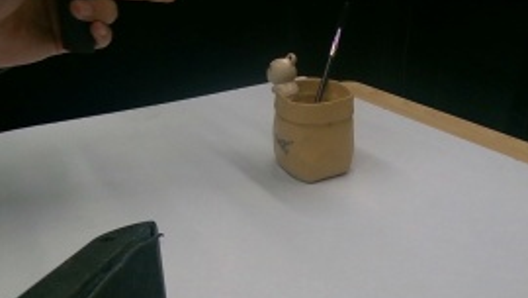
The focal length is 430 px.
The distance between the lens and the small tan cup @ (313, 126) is 370 mm.
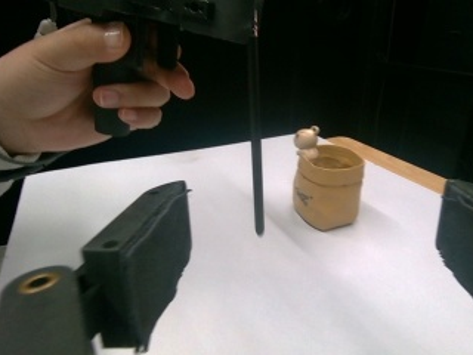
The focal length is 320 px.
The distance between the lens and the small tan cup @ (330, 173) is 331 mm.
